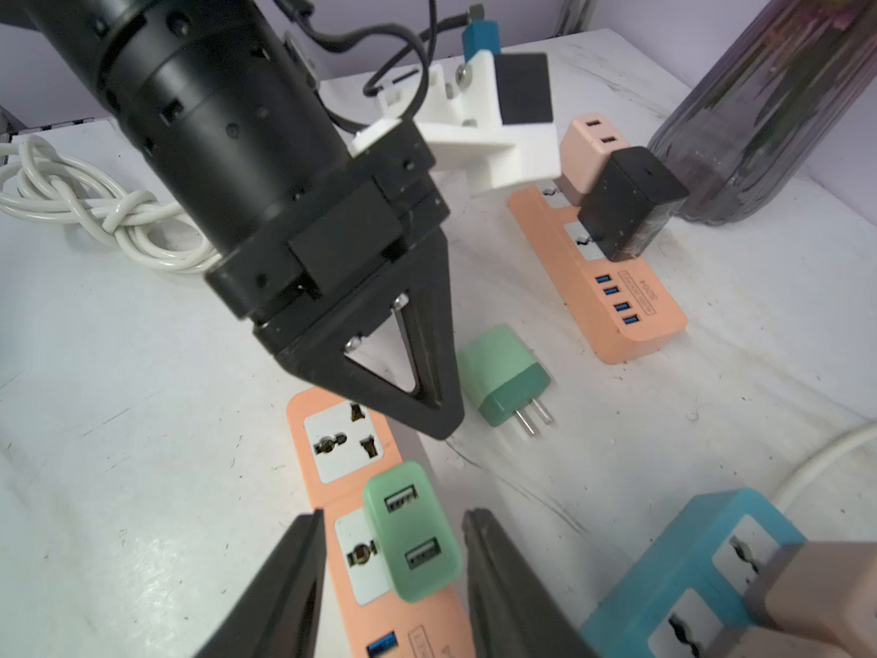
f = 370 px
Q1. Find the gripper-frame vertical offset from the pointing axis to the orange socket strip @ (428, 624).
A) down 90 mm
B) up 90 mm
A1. A

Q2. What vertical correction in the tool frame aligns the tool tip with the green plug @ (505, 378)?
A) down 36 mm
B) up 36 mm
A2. A

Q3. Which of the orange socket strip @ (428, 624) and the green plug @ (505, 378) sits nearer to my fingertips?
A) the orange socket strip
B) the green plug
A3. A

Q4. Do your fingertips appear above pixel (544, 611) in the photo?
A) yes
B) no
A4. A

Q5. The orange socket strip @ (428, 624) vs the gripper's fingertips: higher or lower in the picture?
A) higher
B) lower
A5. B

